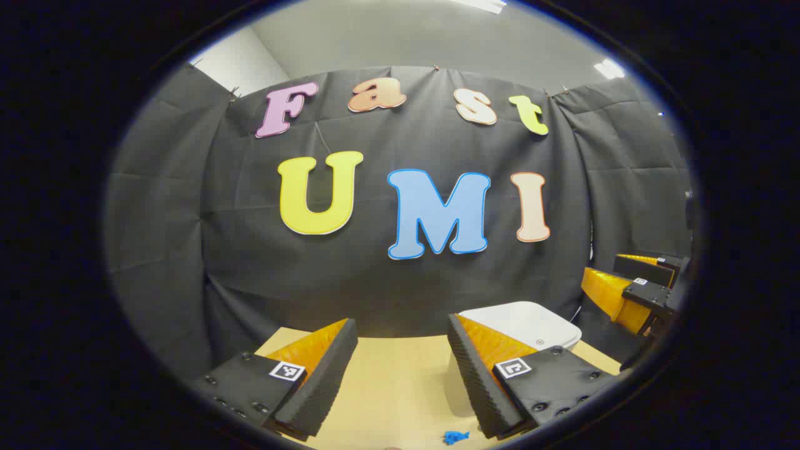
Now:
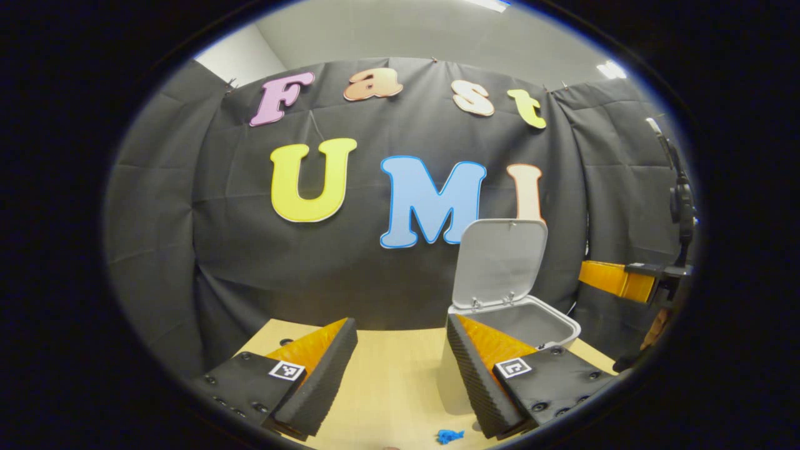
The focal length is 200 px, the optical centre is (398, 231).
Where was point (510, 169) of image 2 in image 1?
[514, 177]
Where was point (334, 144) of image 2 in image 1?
[341, 157]
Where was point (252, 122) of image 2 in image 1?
[258, 134]
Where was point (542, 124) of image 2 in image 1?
[544, 130]
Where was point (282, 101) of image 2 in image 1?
[287, 112]
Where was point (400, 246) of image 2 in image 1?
[408, 257]
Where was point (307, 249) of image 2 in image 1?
[316, 260]
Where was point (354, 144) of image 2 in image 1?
[360, 157]
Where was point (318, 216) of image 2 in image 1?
[327, 229]
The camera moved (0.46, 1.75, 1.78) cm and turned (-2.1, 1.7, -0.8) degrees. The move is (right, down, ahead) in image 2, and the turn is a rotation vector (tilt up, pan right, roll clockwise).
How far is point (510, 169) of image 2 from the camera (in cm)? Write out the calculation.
In image 1: (514, 177)
Lens distortion: too large to triangulate
Depth by eye ≈ 68.5 cm
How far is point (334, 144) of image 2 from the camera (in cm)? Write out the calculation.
In image 1: (341, 157)
Lens distortion: too large to triangulate
Depth by eye ≈ 64.5 cm
